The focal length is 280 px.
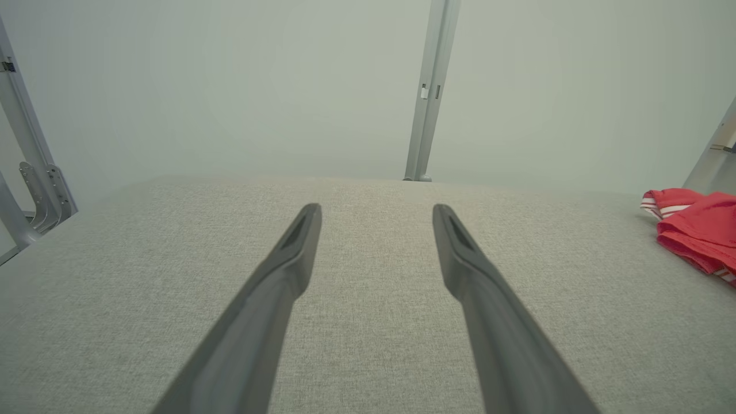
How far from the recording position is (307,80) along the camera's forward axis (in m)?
0.703

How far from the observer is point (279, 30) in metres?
0.645

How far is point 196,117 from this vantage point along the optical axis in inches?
28.36

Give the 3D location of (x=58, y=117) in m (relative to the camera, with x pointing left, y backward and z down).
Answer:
(0.808, -0.681, -0.210)

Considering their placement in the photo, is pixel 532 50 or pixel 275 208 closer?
pixel 275 208

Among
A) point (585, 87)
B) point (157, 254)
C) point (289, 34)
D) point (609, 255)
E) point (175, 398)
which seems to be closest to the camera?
point (175, 398)

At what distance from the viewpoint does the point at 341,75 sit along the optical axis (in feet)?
2.313

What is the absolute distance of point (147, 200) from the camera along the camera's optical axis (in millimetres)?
387

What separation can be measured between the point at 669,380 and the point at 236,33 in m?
0.883

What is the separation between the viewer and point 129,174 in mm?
779

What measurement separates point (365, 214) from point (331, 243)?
78mm

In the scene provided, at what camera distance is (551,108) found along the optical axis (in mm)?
801

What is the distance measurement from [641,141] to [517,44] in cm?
57.1

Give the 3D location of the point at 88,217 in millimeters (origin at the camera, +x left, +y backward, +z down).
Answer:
(366, -350, 25)

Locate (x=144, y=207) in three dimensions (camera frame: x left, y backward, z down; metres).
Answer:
(0.303, -0.370, 0.013)

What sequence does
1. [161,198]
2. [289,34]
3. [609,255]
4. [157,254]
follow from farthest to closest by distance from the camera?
[289,34] > [161,198] > [609,255] > [157,254]

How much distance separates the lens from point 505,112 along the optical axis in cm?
79.6

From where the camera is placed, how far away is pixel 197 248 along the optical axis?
0.300m

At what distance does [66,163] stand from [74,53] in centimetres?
31.7

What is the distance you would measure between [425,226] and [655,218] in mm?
436

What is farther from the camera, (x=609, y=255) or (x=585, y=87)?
(x=585, y=87)

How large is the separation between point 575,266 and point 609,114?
2.537 feet

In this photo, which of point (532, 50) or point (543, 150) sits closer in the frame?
point (532, 50)
